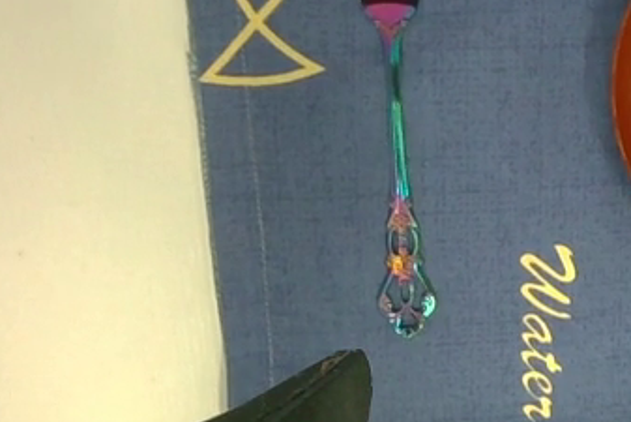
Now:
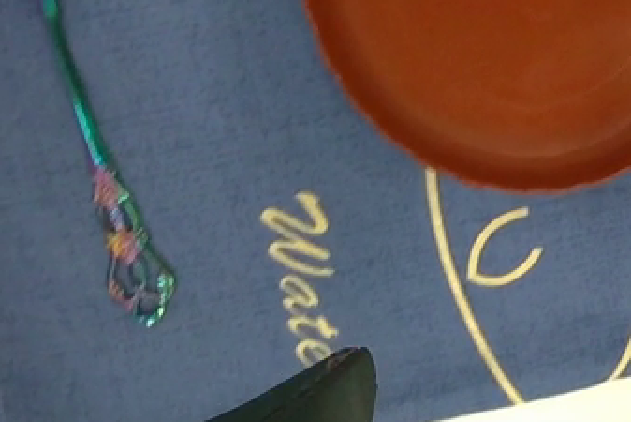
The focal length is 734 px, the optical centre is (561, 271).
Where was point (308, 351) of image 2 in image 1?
[532, 381]
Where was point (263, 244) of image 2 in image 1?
[516, 283]
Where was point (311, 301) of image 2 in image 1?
[546, 338]
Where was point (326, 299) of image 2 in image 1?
[559, 338]
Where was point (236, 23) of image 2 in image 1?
[540, 95]
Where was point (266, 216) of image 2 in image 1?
[525, 260]
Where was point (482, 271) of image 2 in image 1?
out of view
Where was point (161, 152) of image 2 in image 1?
[453, 193]
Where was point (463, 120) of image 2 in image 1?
out of view
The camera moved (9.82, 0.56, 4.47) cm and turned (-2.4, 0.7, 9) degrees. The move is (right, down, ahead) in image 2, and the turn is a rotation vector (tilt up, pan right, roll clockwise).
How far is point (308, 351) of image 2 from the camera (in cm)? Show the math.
Same point in image 1: (532, 381)
Lens distortion: small
Corrected for the turn = (532, 381) rotated by (2.4, -0.7, -9) degrees = (538, 354)
Shift in x = 538 - 308 = 230 px
Pixels from centre = 538 - 561 = -23 px
Depth = (focal length * move right - pixels from centre * move ahead) / shift = (734 * 9.82 - (-23) * 4.47) / 230 = (7207.88 - (-102.81)) / 230 = 7310.69 / 230 = 31.8 cm
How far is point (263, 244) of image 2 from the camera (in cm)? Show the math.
Same point in image 1: (516, 283)
Lens distortion: small
Corrected for the turn = (516, 283) rotated by (2.4, -0.7, -9) degrees = (507, 260)
Shift in x = 507 - 263 = 244 px
Pixels from centre = 507 - 561 = -54 px
Depth = (focal length * move right - pixels from centre * move ahead) / shift = (734 * 9.82 - (-54) * 4.47) / 244 = (7207.88 - (-241.38)) / 244 = 7449.26 / 244 = 30.5 cm
